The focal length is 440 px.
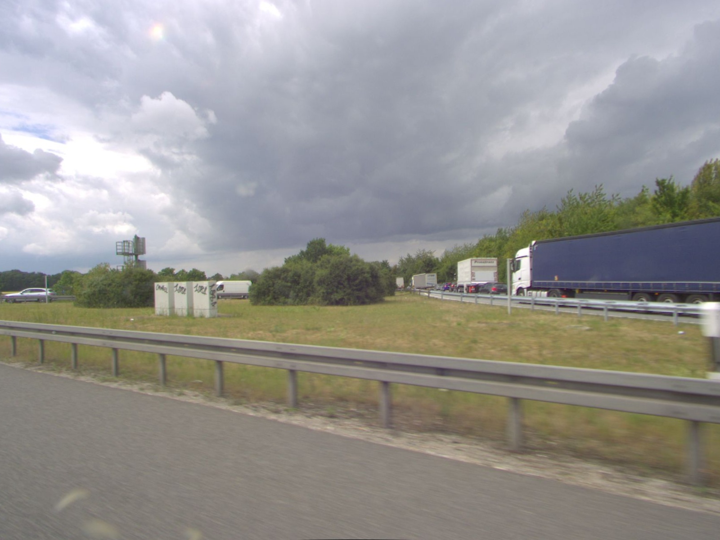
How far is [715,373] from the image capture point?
8.34m

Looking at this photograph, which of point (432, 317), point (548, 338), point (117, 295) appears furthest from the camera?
point (117, 295)

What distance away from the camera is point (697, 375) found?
7614 millimetres

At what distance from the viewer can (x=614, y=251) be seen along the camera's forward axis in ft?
74.8

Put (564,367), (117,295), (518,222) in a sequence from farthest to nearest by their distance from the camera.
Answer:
(518,222) → (117,295) → (564,367)

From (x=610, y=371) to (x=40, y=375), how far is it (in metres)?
9.98

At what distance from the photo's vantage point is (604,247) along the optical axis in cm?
2355

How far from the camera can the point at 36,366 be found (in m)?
8.38

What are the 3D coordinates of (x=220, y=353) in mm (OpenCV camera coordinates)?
(-1906, 1104, 5981)

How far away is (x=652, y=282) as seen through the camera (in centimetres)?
2072

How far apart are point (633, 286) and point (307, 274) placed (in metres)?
21.2

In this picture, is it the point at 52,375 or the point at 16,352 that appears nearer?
the point at 52,375

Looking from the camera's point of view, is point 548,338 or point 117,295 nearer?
point 548,338

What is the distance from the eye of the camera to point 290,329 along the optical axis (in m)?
15.6

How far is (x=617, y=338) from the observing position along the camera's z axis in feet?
40.1

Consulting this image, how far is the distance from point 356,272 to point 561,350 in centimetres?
2087

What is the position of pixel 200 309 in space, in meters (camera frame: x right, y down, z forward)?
(-8.28, 1.96, 22.77)

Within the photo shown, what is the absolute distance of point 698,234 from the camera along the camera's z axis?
18.8 meters

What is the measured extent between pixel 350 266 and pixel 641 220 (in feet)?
66.7

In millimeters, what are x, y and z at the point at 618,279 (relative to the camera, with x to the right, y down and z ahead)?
(12998, 485, 22469)

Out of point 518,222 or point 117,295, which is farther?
point 518,222

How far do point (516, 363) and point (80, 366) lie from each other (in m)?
8.42

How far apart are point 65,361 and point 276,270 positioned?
25.1 meters
